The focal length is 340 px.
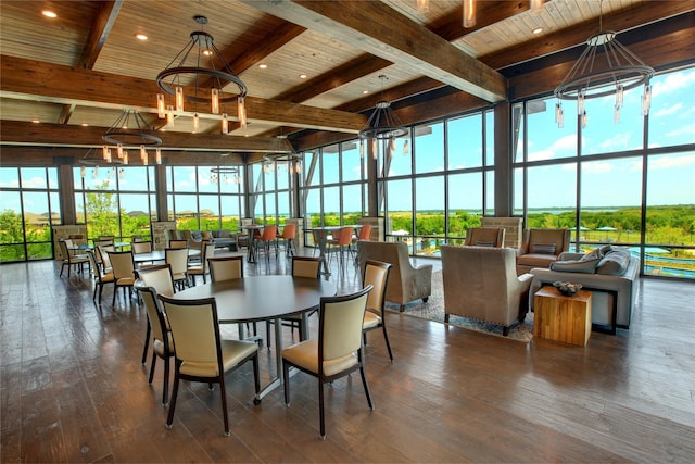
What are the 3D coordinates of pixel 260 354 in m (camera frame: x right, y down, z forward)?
(-0.86, 1.20, 3.33)

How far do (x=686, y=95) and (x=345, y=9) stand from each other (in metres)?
5.91

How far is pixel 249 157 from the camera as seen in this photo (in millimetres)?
14305

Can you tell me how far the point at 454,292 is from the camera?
12.9 feet

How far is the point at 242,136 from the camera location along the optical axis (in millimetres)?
10570

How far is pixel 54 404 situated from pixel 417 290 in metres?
3.79

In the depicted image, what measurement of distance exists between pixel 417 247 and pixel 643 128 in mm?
5216

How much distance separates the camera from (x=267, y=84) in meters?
6.84

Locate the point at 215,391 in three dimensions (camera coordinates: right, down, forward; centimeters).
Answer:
(-104, 126, 268)

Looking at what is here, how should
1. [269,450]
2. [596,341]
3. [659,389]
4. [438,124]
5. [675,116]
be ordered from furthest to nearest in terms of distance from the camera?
[438,124] → [675,116] → [596,341] → [659,389] → [269,450]

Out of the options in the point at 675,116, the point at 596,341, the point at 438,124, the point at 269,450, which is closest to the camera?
the point at 269,450

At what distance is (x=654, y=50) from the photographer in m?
5.28

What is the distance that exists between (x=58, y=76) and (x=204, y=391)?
512cm

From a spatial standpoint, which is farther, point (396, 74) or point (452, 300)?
point (396, 74)

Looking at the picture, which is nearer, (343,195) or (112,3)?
(112,3)

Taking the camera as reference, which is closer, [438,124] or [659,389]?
[659,389]

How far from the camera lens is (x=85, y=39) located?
15.3 feet

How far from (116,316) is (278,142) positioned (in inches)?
312

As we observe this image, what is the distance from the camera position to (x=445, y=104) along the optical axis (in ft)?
25.5

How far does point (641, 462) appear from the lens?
1831mm

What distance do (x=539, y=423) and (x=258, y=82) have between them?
22.3 feet

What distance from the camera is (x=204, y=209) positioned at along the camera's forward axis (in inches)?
551

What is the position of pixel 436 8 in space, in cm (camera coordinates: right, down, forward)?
(116, -293, 446)
